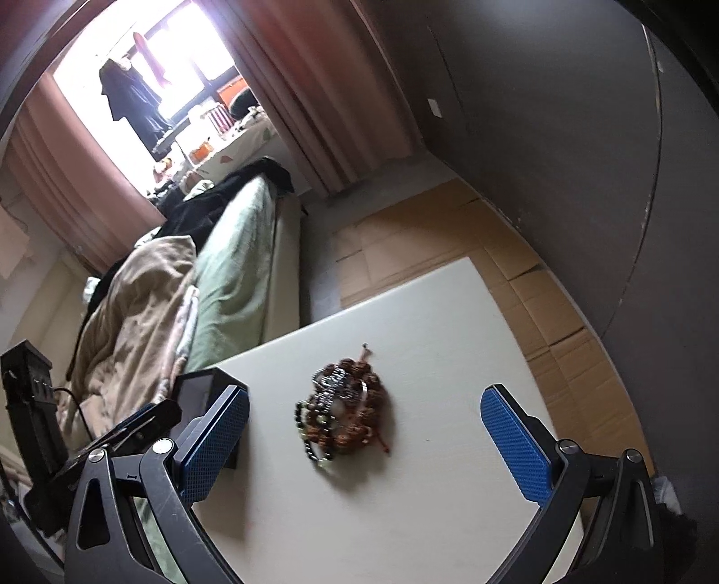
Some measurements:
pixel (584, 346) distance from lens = 53.4 cm
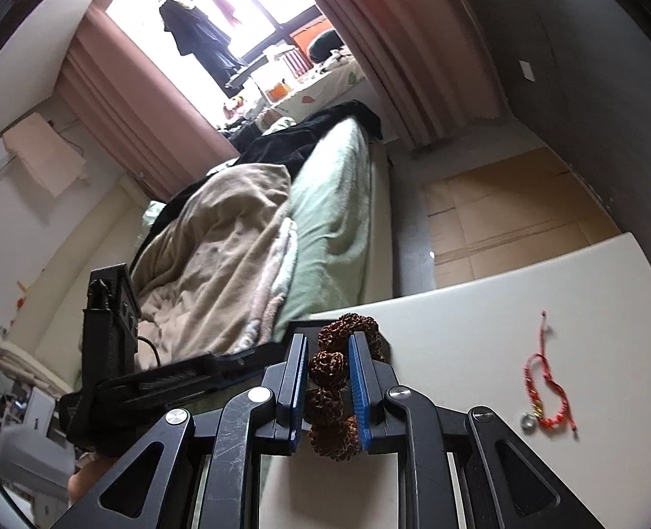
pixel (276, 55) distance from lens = 153.2 cm
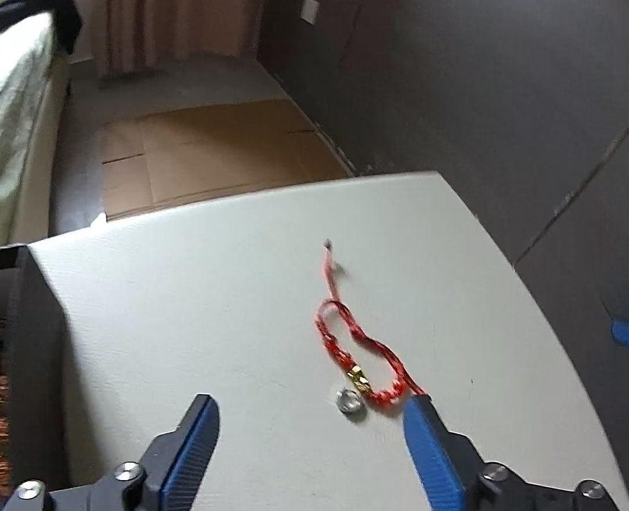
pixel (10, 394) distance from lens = 8.4 cm
